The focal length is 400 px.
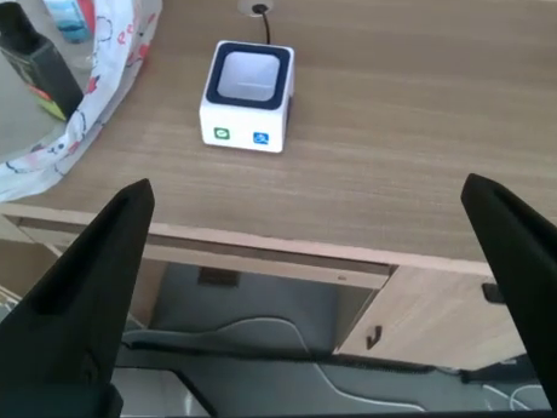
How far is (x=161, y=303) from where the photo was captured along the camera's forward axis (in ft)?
3.61

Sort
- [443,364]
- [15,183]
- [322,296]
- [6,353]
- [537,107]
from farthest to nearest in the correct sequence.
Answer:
[322,296], [443,364], [537,107], [15,183], [6,353]

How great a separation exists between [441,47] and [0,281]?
39.42 inches

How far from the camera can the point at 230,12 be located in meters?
0.61

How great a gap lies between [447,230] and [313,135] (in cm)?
18.9

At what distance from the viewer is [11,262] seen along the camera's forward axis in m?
0.91

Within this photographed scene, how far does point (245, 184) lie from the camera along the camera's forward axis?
44.5cm

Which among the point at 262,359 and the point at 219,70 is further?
the point at 262,359

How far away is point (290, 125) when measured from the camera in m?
0.49

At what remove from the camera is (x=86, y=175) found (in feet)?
1.47

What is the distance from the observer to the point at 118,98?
482mm

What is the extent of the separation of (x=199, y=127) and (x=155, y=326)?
75.4cm

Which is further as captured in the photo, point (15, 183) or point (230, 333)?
point (230, 333)

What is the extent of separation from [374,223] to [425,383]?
0.79 m

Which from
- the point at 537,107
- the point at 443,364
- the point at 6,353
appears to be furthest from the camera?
the point at 443,364

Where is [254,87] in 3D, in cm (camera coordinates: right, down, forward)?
(-2.6, -13.5, 44.0)

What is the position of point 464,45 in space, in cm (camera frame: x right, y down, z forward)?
(27.4, -24.1, 58.4)

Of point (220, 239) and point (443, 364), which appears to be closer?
point (220, 239)

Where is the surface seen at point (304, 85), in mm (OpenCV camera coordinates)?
(35, -165, 531)

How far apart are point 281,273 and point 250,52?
11.10 inches

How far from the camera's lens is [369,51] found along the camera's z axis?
571 millimetres

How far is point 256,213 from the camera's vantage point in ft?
1.40

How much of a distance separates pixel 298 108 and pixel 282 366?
0.74m
